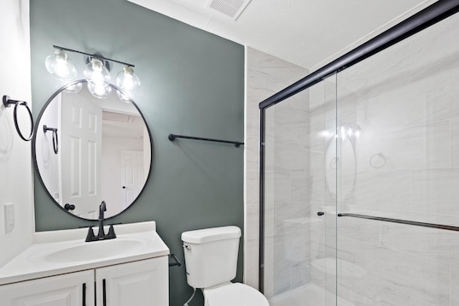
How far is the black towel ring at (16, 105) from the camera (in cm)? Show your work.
Edges: (6, 94), (29, 141)
Real size ≈ 22.0 cm
Size in the image = √((29 − 6)² + (141 − 94)²) = 52 px
Focal length ≈ 220 px
Distance = focal length × real size / size in the image = 220 × 22.0 / 52 = 93.1 cm
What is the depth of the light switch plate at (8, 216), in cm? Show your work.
Edges: (9, 203), (9, 232)
Real size ≈ 12.7 cm
Size in the image = 232 − 203 = 29 px
Distance = focal length × real size / size in the image = 220 × 12.7 / 29 = 96.3 cm
